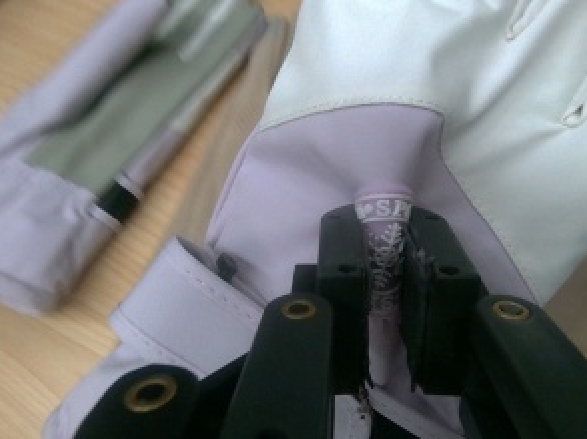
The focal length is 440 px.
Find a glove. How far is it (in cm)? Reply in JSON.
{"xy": [20, 208], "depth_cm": 21.1}
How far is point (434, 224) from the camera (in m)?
0.095
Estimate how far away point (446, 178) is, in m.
0.114
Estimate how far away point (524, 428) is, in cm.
5.3
